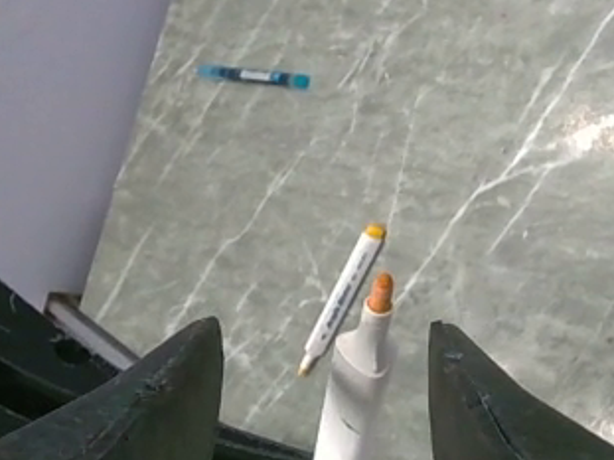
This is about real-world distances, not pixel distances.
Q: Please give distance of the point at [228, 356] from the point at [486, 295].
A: That's roughly 214 millimetres.
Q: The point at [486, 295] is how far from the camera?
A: 431 millimetres or so.
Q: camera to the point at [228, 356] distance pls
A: 565 millimetres from the camera.
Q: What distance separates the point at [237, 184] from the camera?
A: The depth is 579 millimetres.
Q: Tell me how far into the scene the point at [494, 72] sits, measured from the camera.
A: About 445 millimetres.
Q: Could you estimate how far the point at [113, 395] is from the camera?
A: 105 millimetres.
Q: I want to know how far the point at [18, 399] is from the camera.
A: Depth: 191 millimetres.
